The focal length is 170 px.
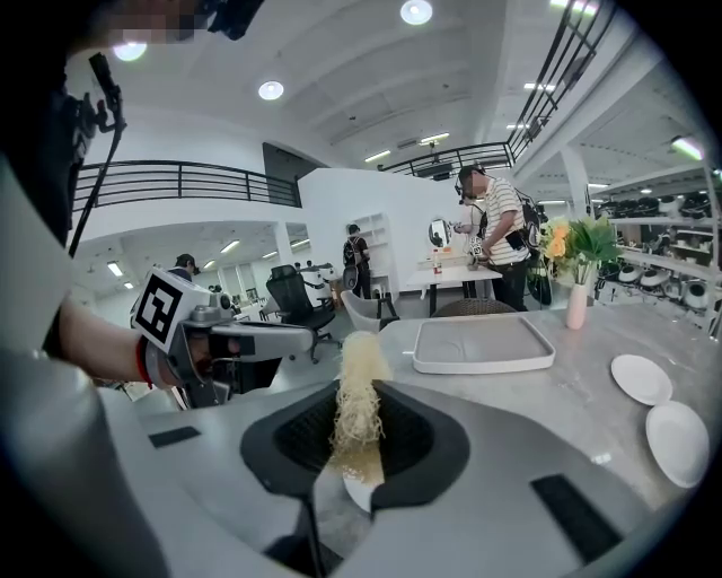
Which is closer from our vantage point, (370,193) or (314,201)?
(370,193)

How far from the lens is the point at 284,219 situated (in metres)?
3.706

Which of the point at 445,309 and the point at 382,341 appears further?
the point at 445,309

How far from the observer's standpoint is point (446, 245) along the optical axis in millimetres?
3019

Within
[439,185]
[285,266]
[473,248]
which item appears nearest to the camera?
[473,248]

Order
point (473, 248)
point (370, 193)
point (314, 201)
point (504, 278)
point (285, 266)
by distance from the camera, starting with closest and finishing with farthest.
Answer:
point (504, 278) → point (473, 248) → point (285, 266) → point (370, 193) → point (314, 201)

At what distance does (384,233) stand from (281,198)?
8.653ft

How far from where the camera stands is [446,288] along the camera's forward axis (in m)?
3.470

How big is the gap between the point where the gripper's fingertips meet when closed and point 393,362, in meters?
0.330

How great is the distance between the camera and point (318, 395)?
7.8 cm

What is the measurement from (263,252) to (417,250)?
3.963 meters

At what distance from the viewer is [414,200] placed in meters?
3.076

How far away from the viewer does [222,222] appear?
8.749 feet

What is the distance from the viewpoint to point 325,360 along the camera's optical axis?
70.61 inches

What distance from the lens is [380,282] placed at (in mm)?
3579

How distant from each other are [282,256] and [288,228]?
0.867 metres

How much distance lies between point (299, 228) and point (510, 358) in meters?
4.818

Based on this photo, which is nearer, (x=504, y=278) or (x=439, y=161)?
(x=504, y=278)

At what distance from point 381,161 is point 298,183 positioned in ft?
9.131

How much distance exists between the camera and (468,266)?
4.278 feet

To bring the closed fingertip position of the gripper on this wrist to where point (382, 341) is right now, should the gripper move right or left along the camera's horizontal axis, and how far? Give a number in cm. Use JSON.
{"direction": "right", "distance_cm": 8.0}

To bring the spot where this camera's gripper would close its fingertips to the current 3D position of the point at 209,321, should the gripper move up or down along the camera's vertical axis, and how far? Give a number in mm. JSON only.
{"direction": "up", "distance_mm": 26}

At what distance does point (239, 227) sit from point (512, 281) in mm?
4519

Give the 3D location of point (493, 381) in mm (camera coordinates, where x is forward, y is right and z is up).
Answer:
(256, 256, -164)

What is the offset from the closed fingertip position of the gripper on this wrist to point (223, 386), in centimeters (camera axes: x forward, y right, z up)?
(3.8, -14.3, -4.8)

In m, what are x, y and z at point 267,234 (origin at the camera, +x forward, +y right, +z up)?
(3.902, -2.341, 1.552)

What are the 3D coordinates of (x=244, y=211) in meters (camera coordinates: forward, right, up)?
(2.920, -2.386, 1.725)
